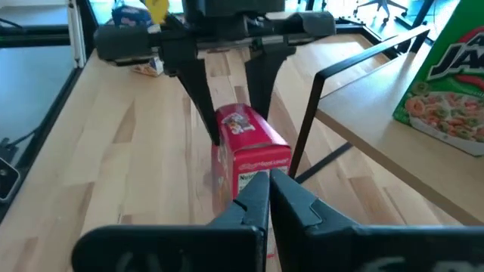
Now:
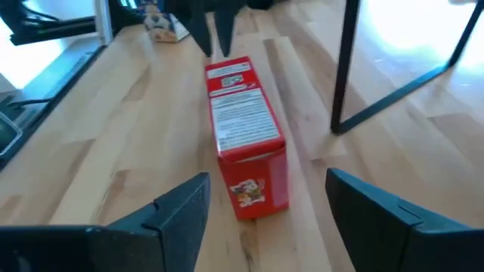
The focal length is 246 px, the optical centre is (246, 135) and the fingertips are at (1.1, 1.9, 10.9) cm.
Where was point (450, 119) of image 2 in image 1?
[361, 181]
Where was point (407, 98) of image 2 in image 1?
[338, 160]
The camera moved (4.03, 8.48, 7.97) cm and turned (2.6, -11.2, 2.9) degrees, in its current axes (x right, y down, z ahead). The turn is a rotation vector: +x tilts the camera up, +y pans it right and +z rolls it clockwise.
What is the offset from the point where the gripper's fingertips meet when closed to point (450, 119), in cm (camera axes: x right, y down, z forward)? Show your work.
In image 1: (361, 181)
Lens distortion: small
With the camera's turn undone = (361, 181) rotated by (-2.6, 11.2, -2.9) degrees = (431, 191)
Parallax in y = 191 - 119 = 72 px
Pixels from centre = 191 - 135 = 56 px
Depth = (focal length * move down - pixels from centre * move ahead) / parallax = (246 * 8.48 - 56 * 7.97) / 72 = (2086.08 - 446.32) / 72 = 1639.76 / 72 = 22.8 cm
Right of the camera ~ 19.1 cm
Down from the camera ~ -1.6 cm
Offset = (right, down, depth) - fingertips = (19.1, -1.6, 22.8) - (1.1, 1.9, 10.9) = (18.0, -3.5, 11.9) cm
Would closing now pinch that exact spot? no
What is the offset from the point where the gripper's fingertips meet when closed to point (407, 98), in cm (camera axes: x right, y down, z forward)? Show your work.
In image 1: (338, 160)
Lens distortion: small
With the camera's turn undone = (338, 160) rotated by (-2.6, 11.2, -2.9) degrees = (400, 168)
Parallax in y = 168 - 98 = 70 px
Pixels from centre = 168 - 135 = 33 px
Depth = (focal length * move down - pixels from centre * move ahead) / parallax = (246 * 8.48 - 33 * 7.97) / 70 = (2086.08 - 263.01) / 70 = 1823.07 / 70 = 26.0 cm
Right of the camera ~ 17.2 cm
Down from the camera ~ -4.0 cm
Offset = (right, down, depth) - fingertips = (17.2, -4.0, 26.0) - (1.1, 1.9, 10.9) = (16.1, -5.9, 15.1) cm
Would closing now pinch that exact spot? no
